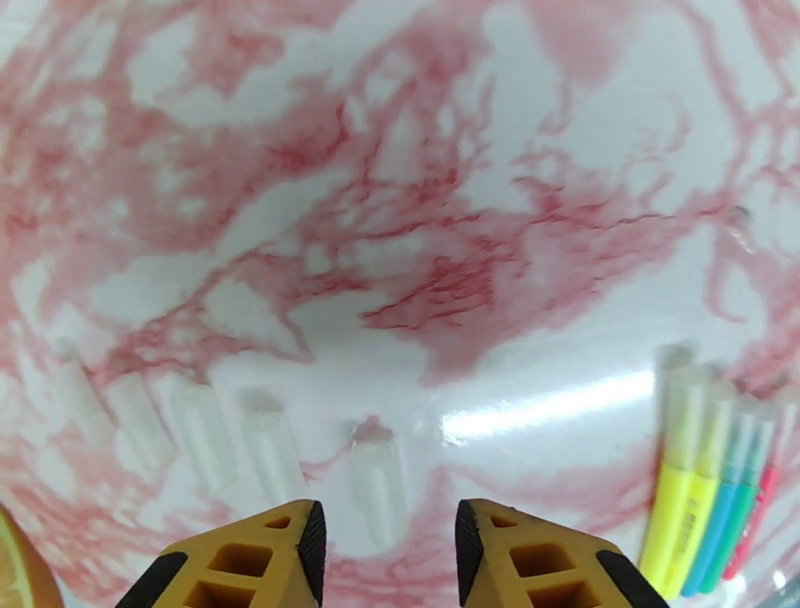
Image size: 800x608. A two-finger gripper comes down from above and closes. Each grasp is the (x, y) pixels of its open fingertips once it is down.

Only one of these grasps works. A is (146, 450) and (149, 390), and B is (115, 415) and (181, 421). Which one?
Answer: B

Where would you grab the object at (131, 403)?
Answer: [[120, 343], [177, 488]]

